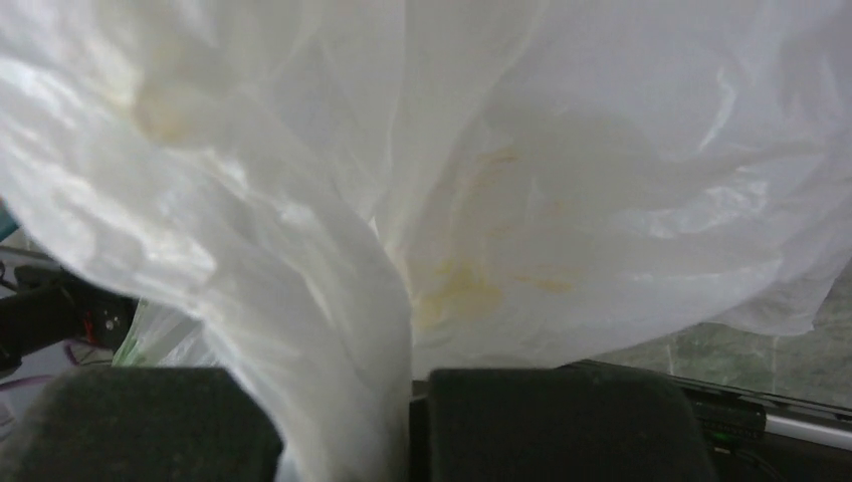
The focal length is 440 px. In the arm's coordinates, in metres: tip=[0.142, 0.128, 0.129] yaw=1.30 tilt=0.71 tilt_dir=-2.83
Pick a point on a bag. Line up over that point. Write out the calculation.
Bag: pixel (501, 183)
Going straight down, the gripper lands at: (507, 221)
Gap right in the image ≈ -0.007 m
Gap up in the image ≈ 0.020 m
Image right, in the arm's axes = (cos(yaw), sin(yaw)) = (cos(1.30), sin(1.30)) = (0.267, 0.964)
Image up, in the arm's axes = (-sin(yaw), cos(yaw)) = (-0.964, 0.267)
Move = gap right · image right + gap up · image up = -0.007 · (0.267, 0.964) + 0.020 · (-0.964, 0.267) = (-0.021, -0.001) m
New position = tip + move = (0.142, 0.128) + (-0.021, -0.001) = (0.121, 0.127) m
Distance to move = √((-0.021)² + (-0.001)²) = 0.021 m
Lined up already (within 0.02 m)? 0.021 ≥ 0.02, so no
